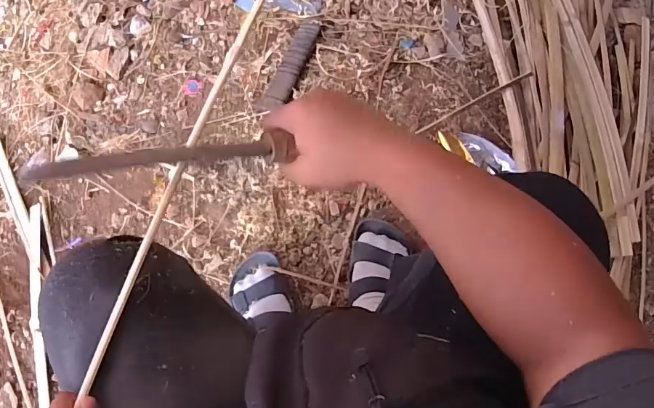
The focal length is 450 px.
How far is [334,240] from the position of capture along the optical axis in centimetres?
78.4

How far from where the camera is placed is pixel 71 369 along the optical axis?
0.34 m

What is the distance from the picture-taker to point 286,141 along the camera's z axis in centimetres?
39.6

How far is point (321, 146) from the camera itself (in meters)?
0.39

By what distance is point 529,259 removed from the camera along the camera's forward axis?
0.28 meters

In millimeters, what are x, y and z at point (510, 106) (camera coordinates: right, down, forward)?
(348, -189, 777)

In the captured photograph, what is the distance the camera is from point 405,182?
0.36 m

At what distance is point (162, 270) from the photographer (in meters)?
0.40

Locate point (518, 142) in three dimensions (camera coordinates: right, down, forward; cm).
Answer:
(35.2, -12.0, 75.8)

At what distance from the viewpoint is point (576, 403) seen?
0.22m

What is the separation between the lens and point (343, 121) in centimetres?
37.7
